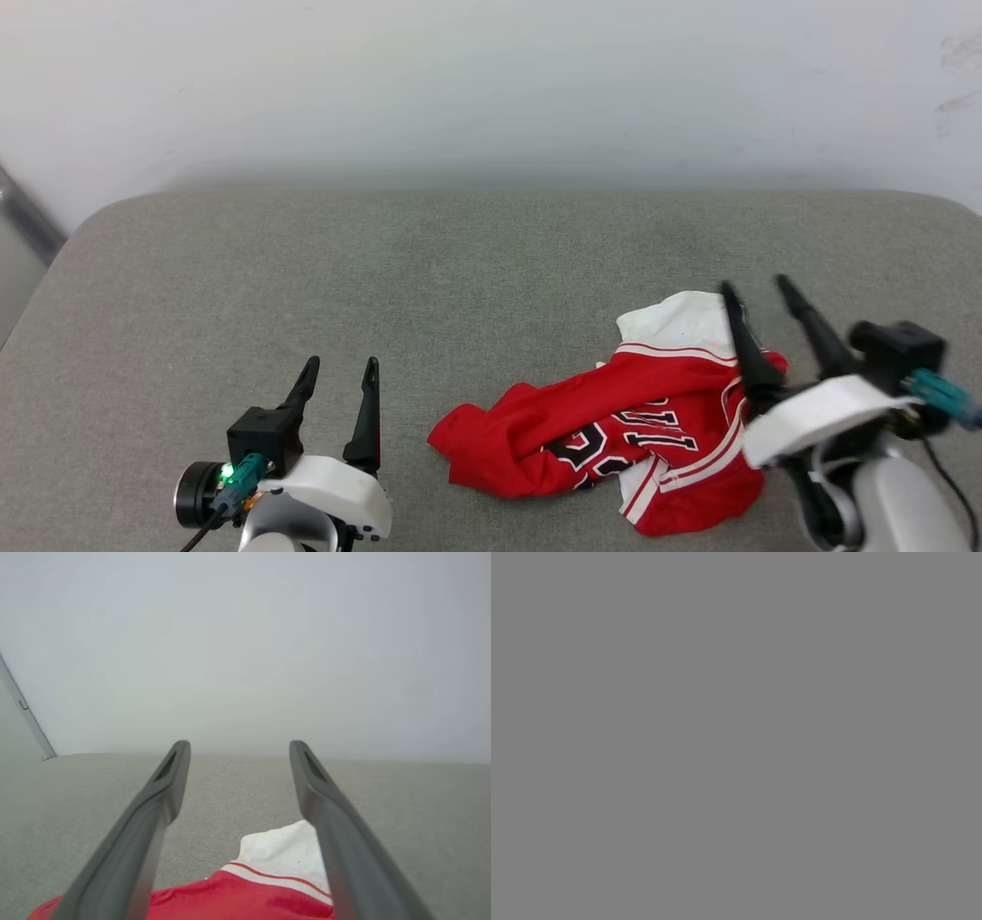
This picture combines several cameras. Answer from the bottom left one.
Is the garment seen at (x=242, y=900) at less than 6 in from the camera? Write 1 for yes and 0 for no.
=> 0
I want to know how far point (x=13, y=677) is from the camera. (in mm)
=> 809
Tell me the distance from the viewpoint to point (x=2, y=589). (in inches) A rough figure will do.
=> 26
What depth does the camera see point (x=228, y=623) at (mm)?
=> 555
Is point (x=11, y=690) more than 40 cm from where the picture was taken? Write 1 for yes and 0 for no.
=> 1
